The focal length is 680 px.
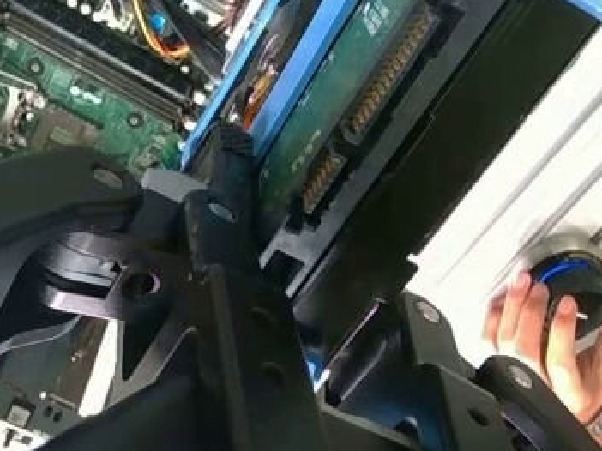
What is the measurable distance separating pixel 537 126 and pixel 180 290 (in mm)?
447

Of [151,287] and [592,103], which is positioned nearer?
[151,287]

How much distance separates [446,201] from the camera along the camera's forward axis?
0.125 meters

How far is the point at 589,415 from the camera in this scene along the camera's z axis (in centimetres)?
57.8

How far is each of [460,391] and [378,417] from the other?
0.020 meters

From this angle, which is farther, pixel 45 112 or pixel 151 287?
pixel 45 112

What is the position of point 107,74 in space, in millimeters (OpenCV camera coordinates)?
(-130, -101, 447)

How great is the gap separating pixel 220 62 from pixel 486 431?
0.327 m

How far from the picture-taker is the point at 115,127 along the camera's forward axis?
0.474 metres

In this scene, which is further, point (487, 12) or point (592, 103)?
point (592, 103)

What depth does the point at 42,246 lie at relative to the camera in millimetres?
100

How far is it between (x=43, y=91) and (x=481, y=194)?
328 mm

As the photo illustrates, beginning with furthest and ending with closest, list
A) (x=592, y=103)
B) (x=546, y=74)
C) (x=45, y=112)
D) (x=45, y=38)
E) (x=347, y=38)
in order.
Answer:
(x=592, y=103) > (x=45, y=112) > (x=45, y=38) > (x=347, y=38) > (x=546, y=74)

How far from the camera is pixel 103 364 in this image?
0.506 meters

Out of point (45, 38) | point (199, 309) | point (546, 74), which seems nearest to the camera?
point (199, 309)

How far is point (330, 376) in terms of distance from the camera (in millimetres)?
128

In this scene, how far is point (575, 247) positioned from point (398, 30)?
0.472 m

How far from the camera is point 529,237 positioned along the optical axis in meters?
0.549

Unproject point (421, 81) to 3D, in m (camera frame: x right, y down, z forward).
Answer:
(0.020, -0.024, 0.116)

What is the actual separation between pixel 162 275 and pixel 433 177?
5.1 centimetres

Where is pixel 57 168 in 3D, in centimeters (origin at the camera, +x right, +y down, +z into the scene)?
(-3.8, -0.9, 10.3)

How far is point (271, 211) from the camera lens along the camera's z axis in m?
0.133

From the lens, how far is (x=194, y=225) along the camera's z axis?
113mm
